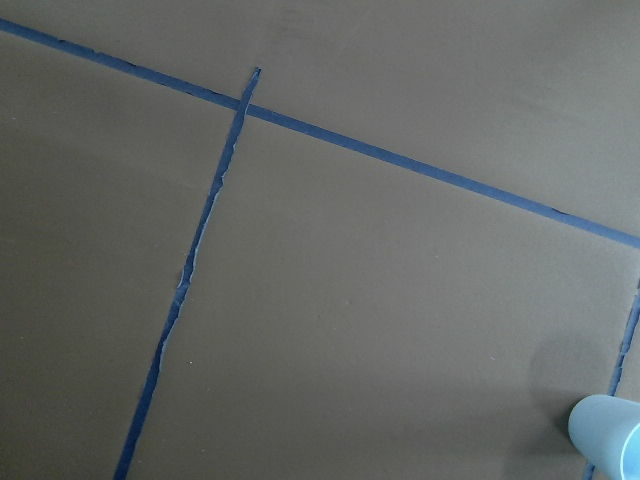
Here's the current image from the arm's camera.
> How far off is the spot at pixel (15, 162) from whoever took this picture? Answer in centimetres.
39.4 centimetres.
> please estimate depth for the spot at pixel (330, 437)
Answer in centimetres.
40.8 centimetres.
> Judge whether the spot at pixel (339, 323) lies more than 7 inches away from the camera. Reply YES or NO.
YES.
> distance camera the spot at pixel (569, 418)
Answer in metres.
0.425 metres.
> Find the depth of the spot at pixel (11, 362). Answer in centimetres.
38.8 centimetres.
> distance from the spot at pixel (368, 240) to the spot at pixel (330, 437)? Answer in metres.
0.176 metres.
